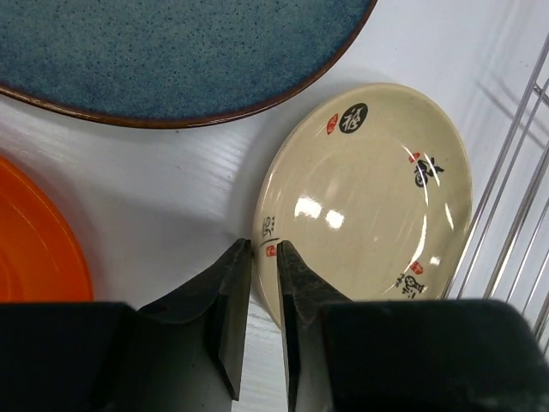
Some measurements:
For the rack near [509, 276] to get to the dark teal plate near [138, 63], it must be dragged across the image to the left.
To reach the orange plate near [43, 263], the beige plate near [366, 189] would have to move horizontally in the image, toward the left.
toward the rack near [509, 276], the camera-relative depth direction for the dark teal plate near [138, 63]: farther
